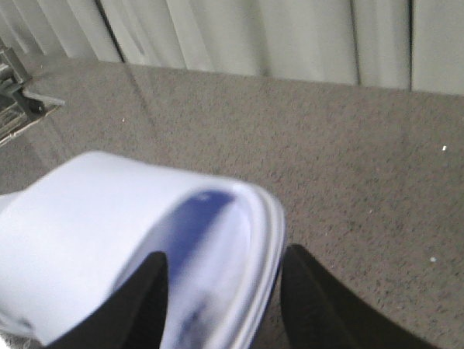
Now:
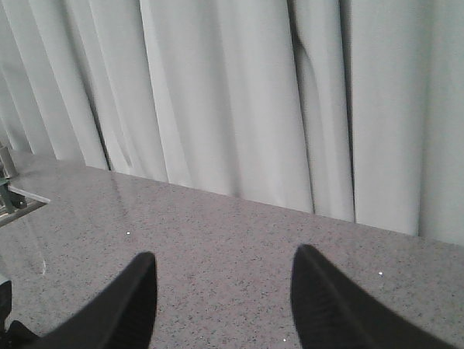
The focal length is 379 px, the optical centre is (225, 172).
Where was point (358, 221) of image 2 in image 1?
[415, 87]
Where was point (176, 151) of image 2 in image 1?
[189, 29]
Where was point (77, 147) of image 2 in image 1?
[85, 40]
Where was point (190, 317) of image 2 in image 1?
hidden
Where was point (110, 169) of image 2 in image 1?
[123, 61]
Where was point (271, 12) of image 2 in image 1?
out of view
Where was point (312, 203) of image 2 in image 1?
[356, 71]
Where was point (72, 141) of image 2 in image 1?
[78, 33]
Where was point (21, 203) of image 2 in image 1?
[40, 108]
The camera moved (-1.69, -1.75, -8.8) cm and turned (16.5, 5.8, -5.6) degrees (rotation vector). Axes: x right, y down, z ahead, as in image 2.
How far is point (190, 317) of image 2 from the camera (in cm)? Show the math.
Match in image 1: hidden, so can't triangulate
Depth: about 49.3 cm
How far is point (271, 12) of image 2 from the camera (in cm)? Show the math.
Match in image 1: out of view, so can't triangulate
Depth: about 59.0 cm
